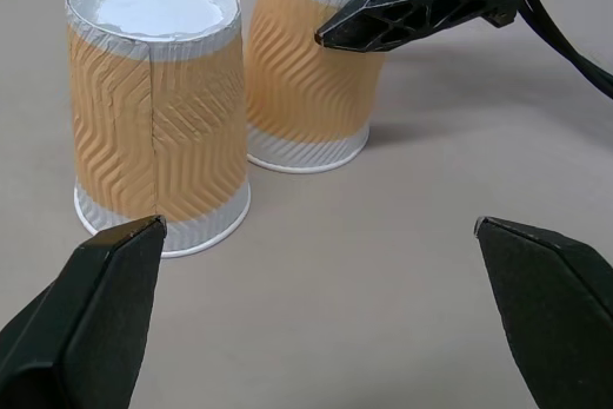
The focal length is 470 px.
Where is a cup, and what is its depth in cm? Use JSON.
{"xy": [154, 31], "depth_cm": 14.1}
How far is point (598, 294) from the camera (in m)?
0.066
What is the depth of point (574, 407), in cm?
7.0
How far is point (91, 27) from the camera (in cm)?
13.7
